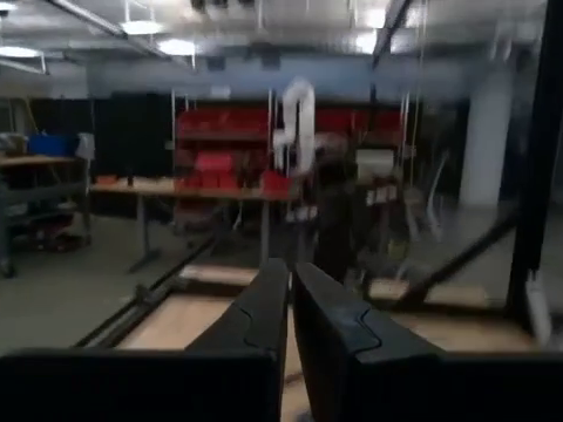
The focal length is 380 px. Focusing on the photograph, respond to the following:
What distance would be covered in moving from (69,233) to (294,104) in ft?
10.069

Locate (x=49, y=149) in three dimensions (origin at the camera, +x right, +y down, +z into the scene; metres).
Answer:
(-2.366, -0.628, 3.739)

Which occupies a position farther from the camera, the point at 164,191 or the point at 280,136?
the point at 164,191

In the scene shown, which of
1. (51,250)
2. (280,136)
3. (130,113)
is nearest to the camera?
(280,136)

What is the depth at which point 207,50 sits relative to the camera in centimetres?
480.0

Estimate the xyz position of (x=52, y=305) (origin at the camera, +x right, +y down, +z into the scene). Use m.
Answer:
(-1.700, 0.701, 2.701)

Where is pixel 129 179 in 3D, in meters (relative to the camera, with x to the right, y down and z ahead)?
(-1.486, -0.302, 3.634)

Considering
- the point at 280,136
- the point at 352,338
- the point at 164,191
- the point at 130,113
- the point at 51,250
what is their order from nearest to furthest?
the point at 352,338 → the point at 280,136 → the point at 164,191 → the point at 51,250 → the point at 130,113

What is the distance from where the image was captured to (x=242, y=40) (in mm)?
4754

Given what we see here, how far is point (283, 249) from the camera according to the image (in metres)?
3.658

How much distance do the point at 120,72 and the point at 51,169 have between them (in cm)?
172.9

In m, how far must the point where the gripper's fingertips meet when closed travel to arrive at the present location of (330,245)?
0.535

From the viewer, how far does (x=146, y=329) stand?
70.2 cm

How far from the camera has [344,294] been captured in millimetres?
82

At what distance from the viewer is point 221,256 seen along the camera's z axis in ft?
13.125

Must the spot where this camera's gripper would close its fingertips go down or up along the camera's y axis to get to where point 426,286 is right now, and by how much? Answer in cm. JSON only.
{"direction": "down", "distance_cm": 13.7}

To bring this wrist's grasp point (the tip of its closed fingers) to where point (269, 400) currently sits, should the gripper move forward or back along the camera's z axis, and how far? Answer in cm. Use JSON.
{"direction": "back", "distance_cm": 7.4}

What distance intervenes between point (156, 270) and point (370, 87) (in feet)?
11.130

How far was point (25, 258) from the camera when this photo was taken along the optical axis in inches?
142.25

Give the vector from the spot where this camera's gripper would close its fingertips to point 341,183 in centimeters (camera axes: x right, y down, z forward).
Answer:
(8.7, -6.2, 47.9)

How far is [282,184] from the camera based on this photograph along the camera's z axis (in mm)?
3195

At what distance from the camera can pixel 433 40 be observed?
4599 millimetres

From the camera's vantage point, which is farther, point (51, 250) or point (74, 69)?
point (74, 69)

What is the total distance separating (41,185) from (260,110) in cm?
245.0

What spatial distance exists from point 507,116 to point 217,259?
12.684ft

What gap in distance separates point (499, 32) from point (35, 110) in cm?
568.7

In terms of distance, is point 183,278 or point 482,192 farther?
point 482,192
